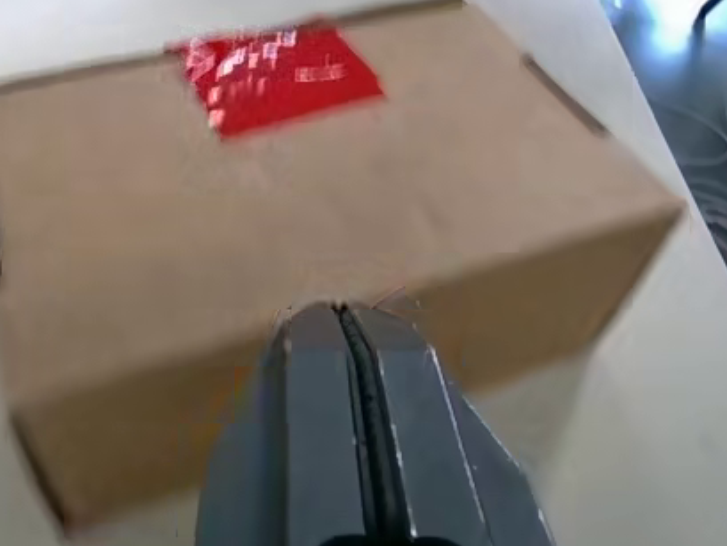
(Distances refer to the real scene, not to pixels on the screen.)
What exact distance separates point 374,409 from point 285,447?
0.010 metres

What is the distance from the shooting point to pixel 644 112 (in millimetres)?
302

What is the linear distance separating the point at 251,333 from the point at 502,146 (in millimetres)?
79

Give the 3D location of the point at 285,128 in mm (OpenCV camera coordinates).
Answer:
(-18, -33, 163)

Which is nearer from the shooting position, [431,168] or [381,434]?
[381,434]

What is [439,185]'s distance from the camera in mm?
154

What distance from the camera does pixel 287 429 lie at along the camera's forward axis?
62 mm

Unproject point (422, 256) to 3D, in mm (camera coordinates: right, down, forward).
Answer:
(11, -3, 138)

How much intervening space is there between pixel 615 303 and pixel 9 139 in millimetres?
153

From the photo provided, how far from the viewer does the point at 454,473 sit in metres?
0.062

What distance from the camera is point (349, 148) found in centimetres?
16.0

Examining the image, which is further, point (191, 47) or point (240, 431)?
point (191, 47)

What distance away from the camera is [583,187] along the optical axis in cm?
15.9

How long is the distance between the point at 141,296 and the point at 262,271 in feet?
0.074

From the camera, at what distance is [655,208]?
0.517ft

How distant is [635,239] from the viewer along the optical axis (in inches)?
6.33

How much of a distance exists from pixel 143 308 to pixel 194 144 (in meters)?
0.049

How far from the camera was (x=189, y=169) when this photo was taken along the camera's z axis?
15.0 centimetres

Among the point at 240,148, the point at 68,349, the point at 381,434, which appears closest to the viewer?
the point at 381,434

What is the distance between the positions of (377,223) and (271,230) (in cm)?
2.2

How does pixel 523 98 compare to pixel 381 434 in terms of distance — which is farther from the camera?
pixel 523 98

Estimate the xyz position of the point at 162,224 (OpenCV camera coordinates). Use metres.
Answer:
(-0.040, -0.010, 0.138)

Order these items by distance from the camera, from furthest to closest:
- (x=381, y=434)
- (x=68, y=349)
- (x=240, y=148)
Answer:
1. (x=240, y=148)
2. (x=68, y=349)
3. (x=381, y=434)
